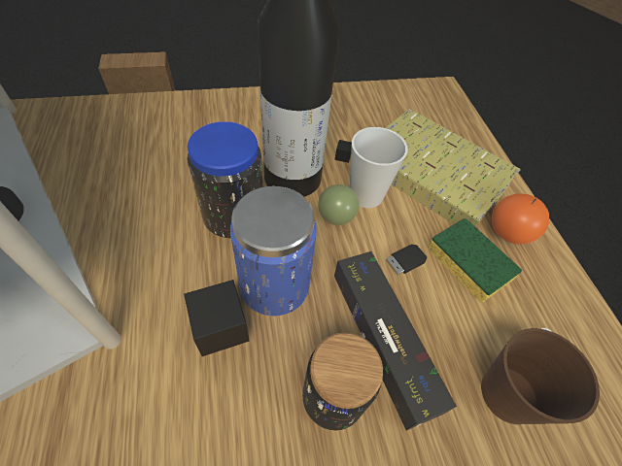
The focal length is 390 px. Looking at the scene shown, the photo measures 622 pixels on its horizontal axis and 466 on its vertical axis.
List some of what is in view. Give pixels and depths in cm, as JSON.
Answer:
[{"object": "block", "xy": [343, 150], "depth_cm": 61.2}, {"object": "jar", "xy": [223, 171], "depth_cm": 42.6}, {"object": "plug", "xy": [406, 259], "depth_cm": 51.7}, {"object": "box", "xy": [393, 342], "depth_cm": 41.8}]

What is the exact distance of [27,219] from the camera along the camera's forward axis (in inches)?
20.11

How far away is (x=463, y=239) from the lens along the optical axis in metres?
0.520

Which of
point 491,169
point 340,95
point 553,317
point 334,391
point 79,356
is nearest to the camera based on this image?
point 334,391

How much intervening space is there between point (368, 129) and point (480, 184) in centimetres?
19.0

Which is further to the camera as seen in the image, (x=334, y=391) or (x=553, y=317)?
(x=553, y=317)

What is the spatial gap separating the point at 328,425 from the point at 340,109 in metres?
0.530

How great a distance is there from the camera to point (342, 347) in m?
0.341

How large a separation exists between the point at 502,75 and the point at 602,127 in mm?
625

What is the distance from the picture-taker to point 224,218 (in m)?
0.488

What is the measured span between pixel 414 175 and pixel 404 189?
2.8 centimetres

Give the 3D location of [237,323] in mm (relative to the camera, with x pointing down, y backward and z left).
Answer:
(94, -403, 76)

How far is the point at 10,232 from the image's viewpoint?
0.261 metres

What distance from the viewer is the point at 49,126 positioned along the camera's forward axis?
633mm

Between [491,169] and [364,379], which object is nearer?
[364,379]

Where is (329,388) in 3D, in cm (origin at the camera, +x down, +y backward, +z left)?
(12.8, -32.0, -1.6)

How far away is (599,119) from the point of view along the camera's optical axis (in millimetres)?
2187

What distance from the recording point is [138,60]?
153.4 centimetres
